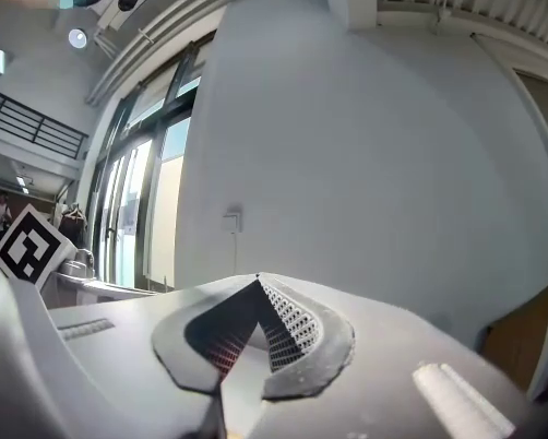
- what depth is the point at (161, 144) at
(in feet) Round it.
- 5 feet.
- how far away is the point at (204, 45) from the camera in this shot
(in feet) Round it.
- 6 feet.
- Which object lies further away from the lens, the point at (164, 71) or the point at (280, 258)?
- The point at (164, 71).
